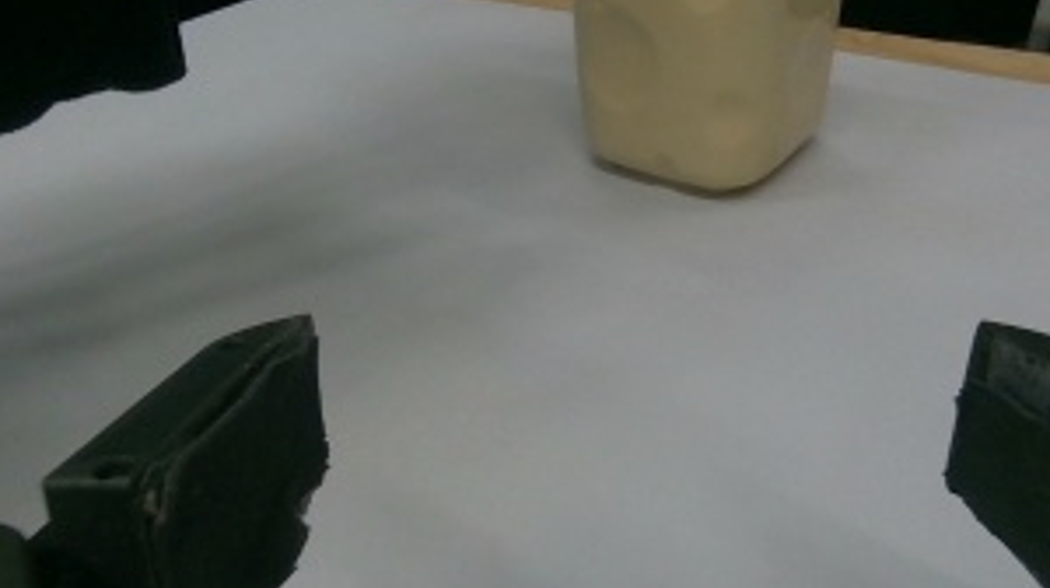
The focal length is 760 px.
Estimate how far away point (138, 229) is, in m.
0.32
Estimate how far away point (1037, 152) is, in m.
0.30
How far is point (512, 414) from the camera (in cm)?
21.3
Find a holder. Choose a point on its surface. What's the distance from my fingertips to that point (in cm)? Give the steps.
Where the fingertips would meet: at (618, 362), depth ~ 11.2 cm
Holder: at (708, 40), depth ~ 25.5 cm
Forward = object depth - fingertip depth = 25.5 - 11.2 = 14.3 cm
Right of the fingertips ~ 4.1 cm
Down from the fingertips ~ -10.0 cm
Distance = sqrt(forward**2 + right**2 + down**2) = sqrt(14.3**2 + 4.1**2 + (-10.0)**2) = 17.9 cm
